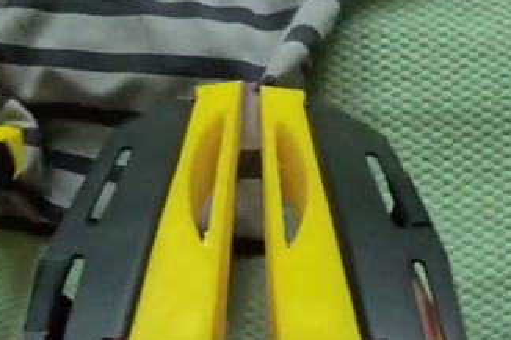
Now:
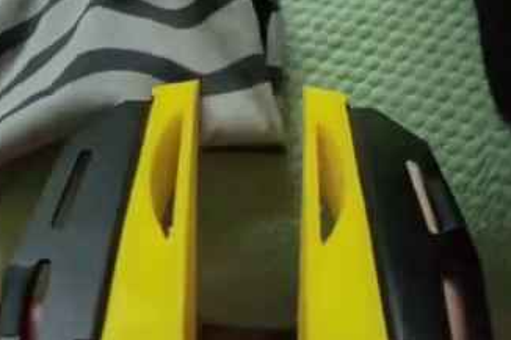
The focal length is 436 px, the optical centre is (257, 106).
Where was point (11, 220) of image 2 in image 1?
out of view
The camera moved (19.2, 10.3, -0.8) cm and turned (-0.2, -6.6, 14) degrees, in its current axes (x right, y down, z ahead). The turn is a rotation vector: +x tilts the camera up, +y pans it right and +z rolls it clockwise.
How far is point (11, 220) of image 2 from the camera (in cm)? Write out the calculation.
Same point in image 1: out of view, so can't triangulate
Estimated depth ≈ 23.1 cm
